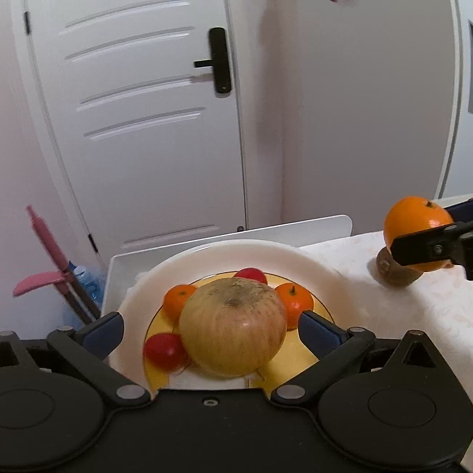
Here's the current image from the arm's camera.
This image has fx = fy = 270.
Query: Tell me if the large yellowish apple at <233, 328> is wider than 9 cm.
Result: Nope
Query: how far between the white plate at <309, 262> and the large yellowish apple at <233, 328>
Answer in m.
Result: 0.122 m
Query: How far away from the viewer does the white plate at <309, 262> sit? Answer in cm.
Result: 24.0 cm
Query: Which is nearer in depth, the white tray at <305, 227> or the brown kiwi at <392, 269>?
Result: The brown kiwi
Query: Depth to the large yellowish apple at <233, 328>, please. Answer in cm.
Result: 15.4 cm
